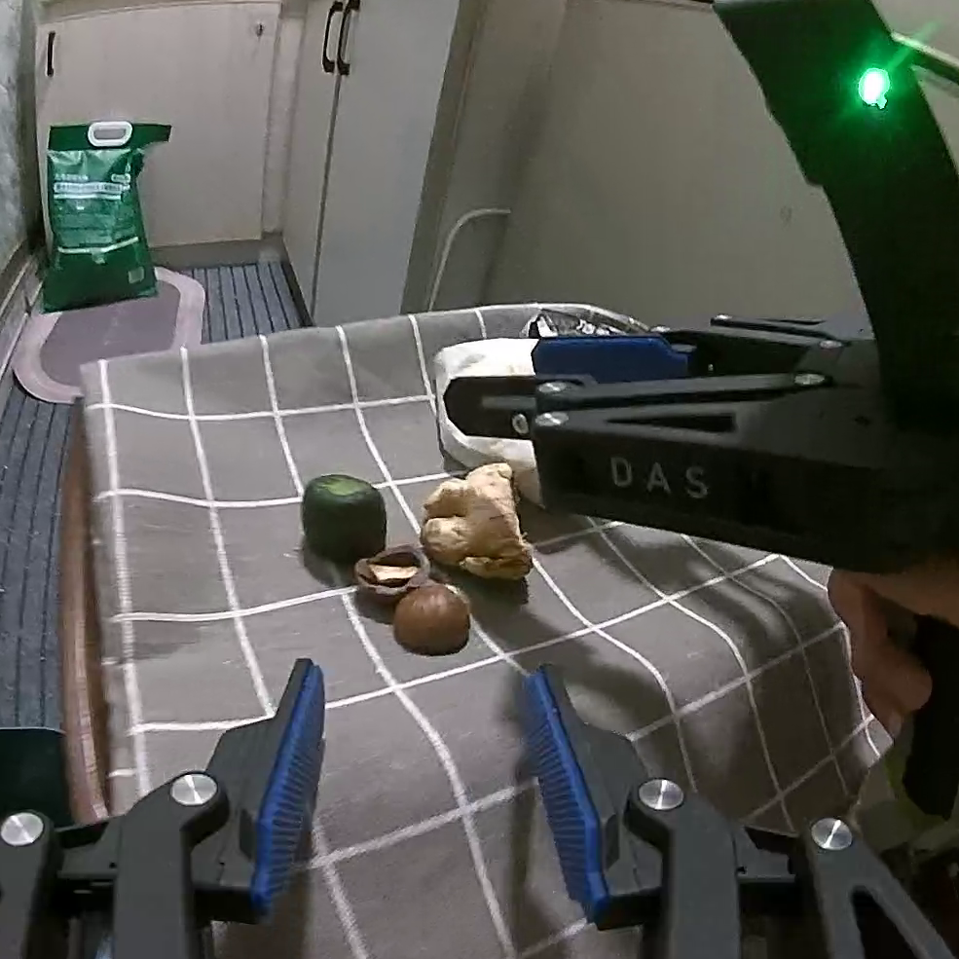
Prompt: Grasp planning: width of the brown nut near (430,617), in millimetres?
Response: 21mm

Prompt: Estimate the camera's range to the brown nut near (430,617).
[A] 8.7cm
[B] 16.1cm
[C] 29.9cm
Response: B

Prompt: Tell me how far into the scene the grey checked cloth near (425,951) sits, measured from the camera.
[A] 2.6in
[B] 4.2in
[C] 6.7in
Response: B

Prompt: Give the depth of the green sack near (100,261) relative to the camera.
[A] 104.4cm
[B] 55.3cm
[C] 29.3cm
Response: A

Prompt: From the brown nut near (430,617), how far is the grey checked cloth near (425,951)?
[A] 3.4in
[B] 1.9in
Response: A

